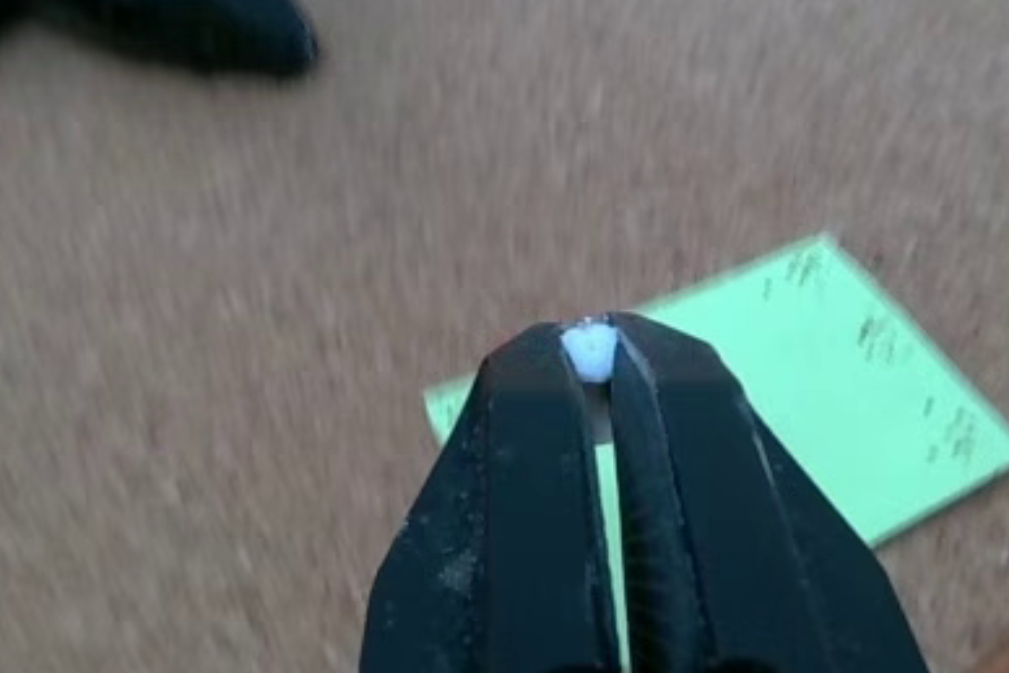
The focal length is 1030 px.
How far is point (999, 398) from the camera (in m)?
0.154
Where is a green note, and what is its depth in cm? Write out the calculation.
Location: (846, 378)
Opposite edges: (733, 271), (955, 497)
Size in the image = √((955 − 733)² + (497 − 271)²) = 317 px
True size ≈ 4.9 cm
Distance from the camera = focal length × true size ÷ size in the image = 1030 × 4.9 ÷ 317 = 15.9 cm
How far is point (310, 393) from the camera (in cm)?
16.3
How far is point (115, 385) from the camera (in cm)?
16.7
